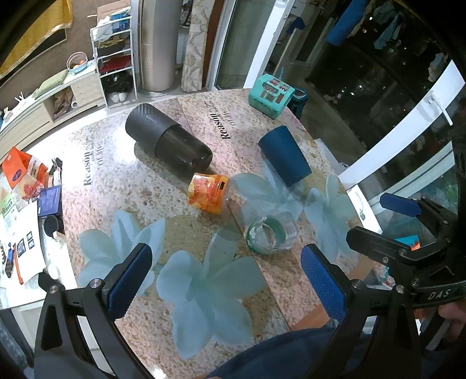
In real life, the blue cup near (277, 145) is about 0.12 metres long.
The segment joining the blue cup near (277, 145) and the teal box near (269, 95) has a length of 0.16 metres.
